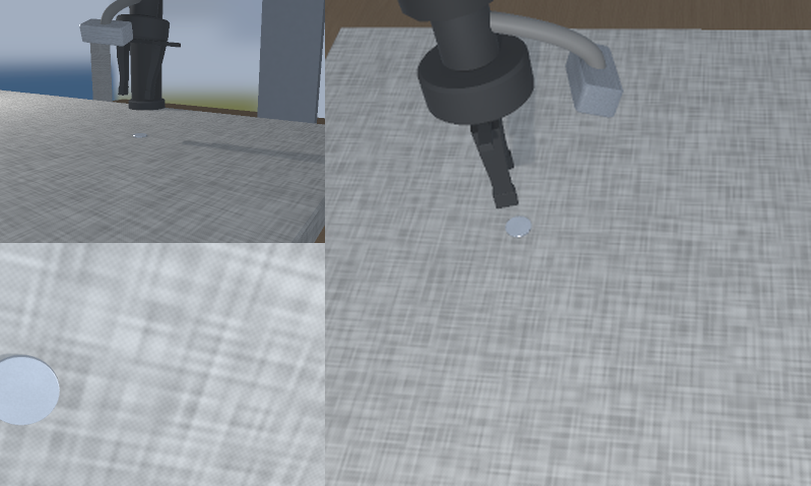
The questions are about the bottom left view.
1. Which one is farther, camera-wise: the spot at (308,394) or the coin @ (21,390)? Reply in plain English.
The spot at (308,394) is further.
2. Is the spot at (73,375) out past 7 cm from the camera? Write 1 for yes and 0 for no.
1
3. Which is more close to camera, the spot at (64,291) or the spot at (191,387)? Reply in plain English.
I'd say the spot at (64,291).
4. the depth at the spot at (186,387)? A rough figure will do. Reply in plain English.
It's 16 cm away.
